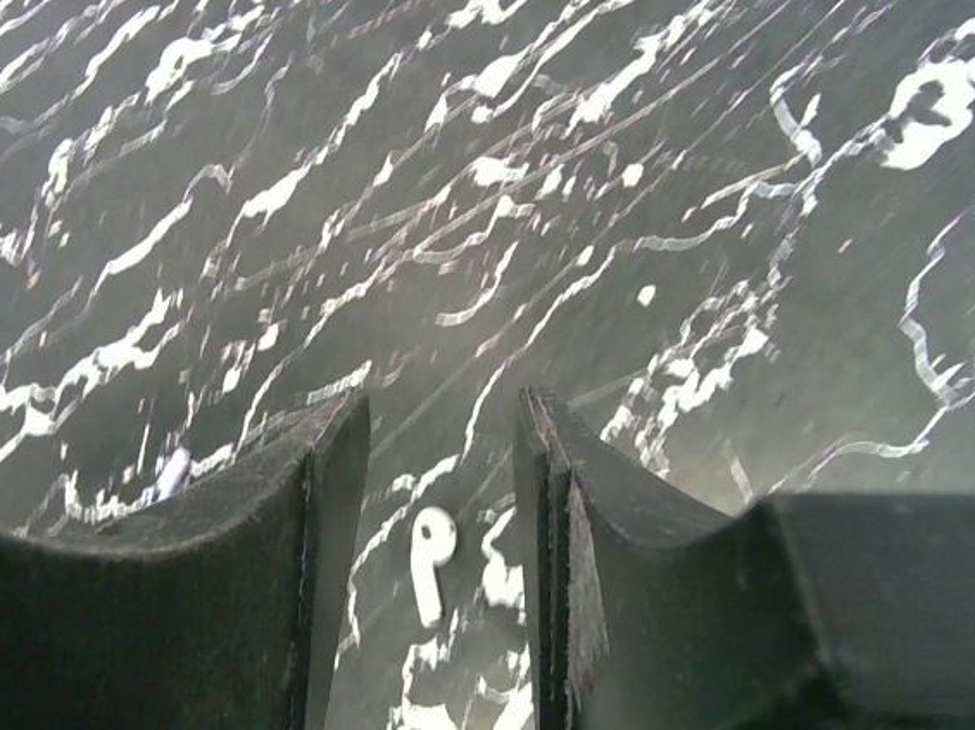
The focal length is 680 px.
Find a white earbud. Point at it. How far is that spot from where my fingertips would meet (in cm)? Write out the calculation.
Where the fingertips would meet: pixel (440, 399), depth: about 14.9 cm
White earbud: pixel (435, 532), depth: about 21.8 cm
Ahead = object depth - fingertip depth = 21.8 - 14.9 = 6.9 cm
Right of the fingertips: about -0.5 cm
Down from the fingertips: about 5.1 cm
Straight-line distance = sqrt(ahead^2 + right^2 + down^2) = sqrt(6.9^2 + (-0.5)^2 + 5.1^2) = 8.6 cm
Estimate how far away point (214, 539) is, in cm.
6.3
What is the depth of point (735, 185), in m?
0.235
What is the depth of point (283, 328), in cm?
27.0
